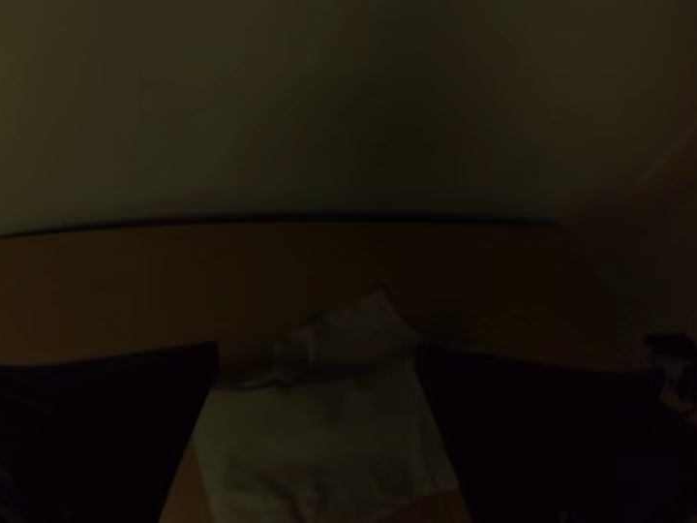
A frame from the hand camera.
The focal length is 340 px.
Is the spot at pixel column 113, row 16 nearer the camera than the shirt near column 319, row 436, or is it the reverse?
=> spot at pixel column 113, row 16
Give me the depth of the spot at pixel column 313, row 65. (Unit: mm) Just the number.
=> 287
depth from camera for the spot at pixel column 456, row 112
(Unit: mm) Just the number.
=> 390
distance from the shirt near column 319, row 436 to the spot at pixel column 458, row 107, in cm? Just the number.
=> 42.4
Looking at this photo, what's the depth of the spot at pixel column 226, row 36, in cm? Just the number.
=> 23.2
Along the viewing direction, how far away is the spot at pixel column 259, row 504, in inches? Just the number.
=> 10.3
